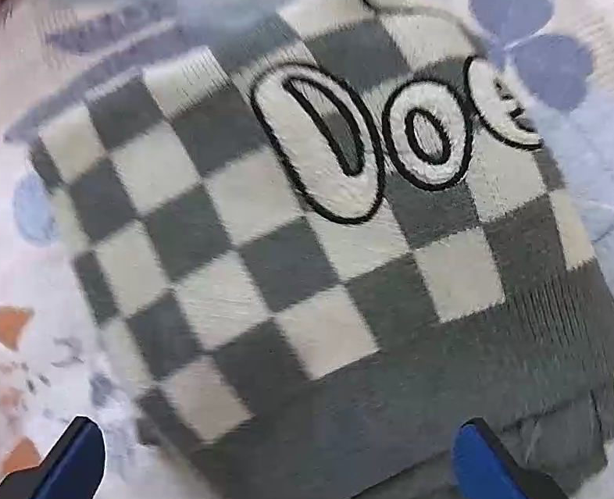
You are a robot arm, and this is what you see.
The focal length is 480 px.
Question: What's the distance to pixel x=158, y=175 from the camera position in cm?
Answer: 34.6 cm

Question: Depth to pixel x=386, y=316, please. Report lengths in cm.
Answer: 31.8 cm

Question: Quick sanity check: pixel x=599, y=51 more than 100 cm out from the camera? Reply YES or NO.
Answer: NO

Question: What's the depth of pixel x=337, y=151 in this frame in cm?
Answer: 33.0 cm

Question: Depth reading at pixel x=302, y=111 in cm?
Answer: 33.5 cm

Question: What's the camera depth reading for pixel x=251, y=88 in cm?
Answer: 34.4 cm

